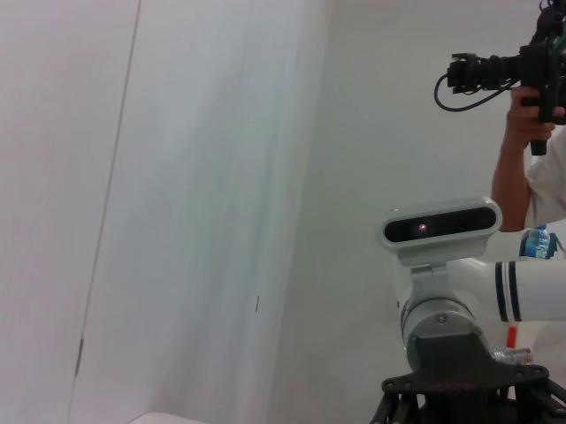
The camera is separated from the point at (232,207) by 1.06 m.
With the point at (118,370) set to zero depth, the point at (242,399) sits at 0.65 m.
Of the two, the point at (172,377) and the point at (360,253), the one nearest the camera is the point at (172,377).
